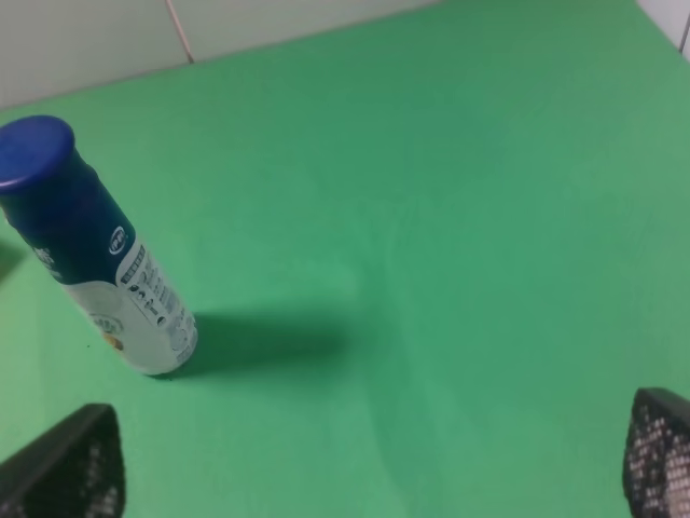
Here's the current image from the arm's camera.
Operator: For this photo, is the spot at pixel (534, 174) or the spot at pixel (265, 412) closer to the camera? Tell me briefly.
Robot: Closer: the spot at pixel (265, 412)
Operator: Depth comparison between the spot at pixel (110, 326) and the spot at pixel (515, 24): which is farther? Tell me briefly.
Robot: Farther: the spot at pixel (515, 24)
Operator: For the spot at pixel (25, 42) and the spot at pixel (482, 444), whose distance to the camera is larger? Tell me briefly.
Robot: That's the spot at pixel (25, 42).
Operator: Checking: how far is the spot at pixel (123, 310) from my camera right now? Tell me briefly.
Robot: Roughly 35.7 cm.
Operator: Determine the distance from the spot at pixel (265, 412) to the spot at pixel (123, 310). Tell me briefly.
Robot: My estimate is 11.0 cm.
